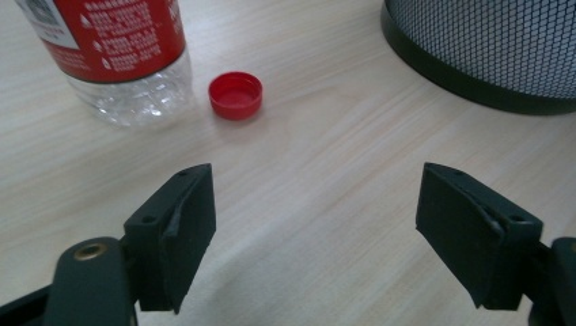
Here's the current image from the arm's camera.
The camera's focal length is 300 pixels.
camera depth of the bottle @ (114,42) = 124 mm
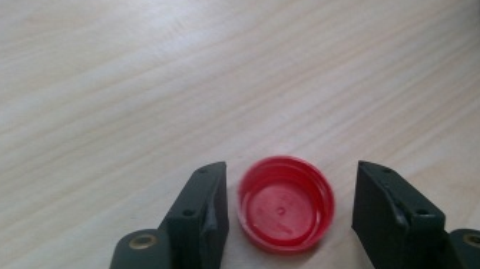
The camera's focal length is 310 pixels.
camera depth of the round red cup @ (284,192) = 116 mm
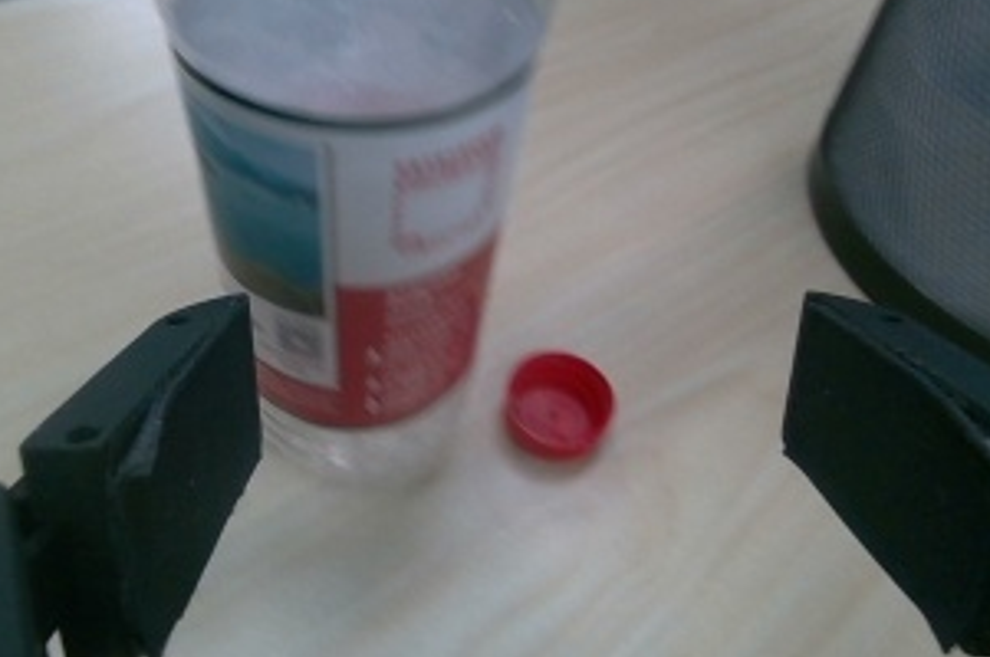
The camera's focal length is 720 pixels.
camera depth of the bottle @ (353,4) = 102 mm
